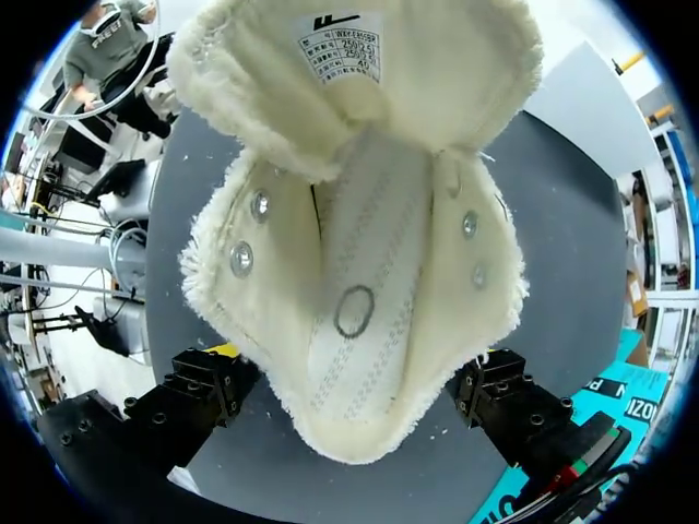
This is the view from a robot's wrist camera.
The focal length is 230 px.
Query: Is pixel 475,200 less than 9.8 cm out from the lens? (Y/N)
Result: Y.
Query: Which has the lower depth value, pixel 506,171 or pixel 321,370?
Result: Pixel 321,370.
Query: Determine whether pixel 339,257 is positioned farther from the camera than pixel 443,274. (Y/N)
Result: Y.
